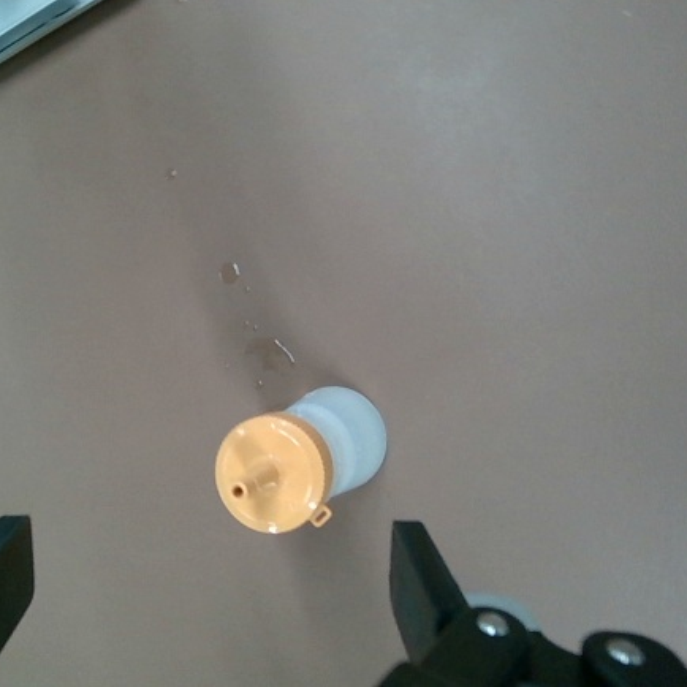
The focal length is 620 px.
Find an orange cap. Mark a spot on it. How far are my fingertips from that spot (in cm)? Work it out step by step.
Where the fingertips would meet: at (217, 532), depth ≈ 16.4 cm
Orange cap: at (276, 466), depth ≈ 27.6 cm
Ahead = object depth − fingertip depth = 27.6 − 16.4 = 11.2 cm
Right of the fingertips ≈ 1.9 cm
Down from the fingertips ≈ 1.1 cm
Distance = √(ahead² + right² + down²) = √(11.2² + 1.9² + 1.1²) = 11.4 cm
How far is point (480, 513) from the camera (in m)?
0.39
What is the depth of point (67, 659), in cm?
48.2
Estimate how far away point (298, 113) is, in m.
0.46
